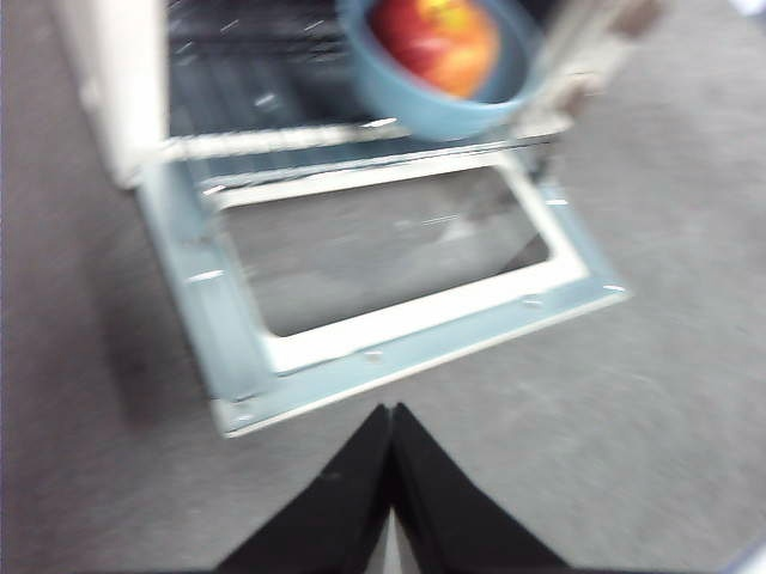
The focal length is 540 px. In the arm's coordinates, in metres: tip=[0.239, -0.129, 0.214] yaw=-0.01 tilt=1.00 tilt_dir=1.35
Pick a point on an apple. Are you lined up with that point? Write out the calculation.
Apple: at (445, 41)
Where the gripper would land if lowered vertically: (277, 558)
Offset right in the picture ≈ 0.050 m
Offset up in the picture ≈ 0.262 m
Picture right, in the arm's axes = (cos(yaw), sin(yaw)) = (cos(-0.01), sin(-0.01)) = (1.000, -0.010)
Picture up, in the arm's axes = (-sin(yaw), cos(yaw)) = (0.010, 1.000)
Move = offset right * picture right + offset up * picture up = 0.050 * (1.000, -0.010) + 0.262 * (0.010, 1.000) = (0.053, 0.262) m
New position = tip + move = (0.239, -0.129) + (0.053, 0.262) = (0.292, 0.133) m
Distance to move = sqrt(0.053^2 + 0.262^2) = 0.267 m
Lined up (within 0.02 m)? 0.267 >= 0.02, so no
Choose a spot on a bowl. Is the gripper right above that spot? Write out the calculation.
Bowl: at (389, 90)
Where the gripper would land if lowered vertically: (277, 558)
Offset right in the picture ≈ 0.023 m
Offset up in the picture ≈ 0.234 m
Picture right, in the arm's axes = (cos(yaw), sin(yaw)) = (cos(-0.01), sin(-0.01)) = (1.000, -0.010)
Picture up, in the arm's axes = (-sin(yaw), cos(yaw)) = (0.010, 1.000)
Move = offset right * picture right + offset up * picture up = 0.023 * (1.000, -0.010) + 0.234 * (0.010, 1.000) = (0.025, 0.234) m
New position = tip + move = (0.239, -0.129) + (0.025, 0.234) = (0.264, 0.105) m
Distance to move = sqrt(0.025^2 + 0.234^2) = 0.235 m
Lined up (within 0.02 m)? 0.235 >= 0.02, so no
